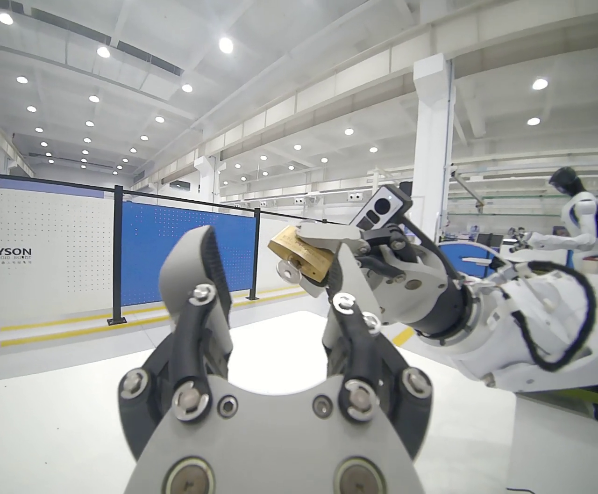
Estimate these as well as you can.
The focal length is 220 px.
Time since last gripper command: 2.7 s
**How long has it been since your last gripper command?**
2.7 s

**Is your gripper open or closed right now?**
Your question is about my gripper, and it is open, with a wide gap between its fingers.

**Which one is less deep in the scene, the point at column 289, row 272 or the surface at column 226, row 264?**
point at column 289, row 272

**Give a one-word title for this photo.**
Robotics

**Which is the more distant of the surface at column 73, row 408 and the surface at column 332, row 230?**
surface at column 73, row 408

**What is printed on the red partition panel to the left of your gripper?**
There's no red partition panel there; the panels on the left are blue and white.

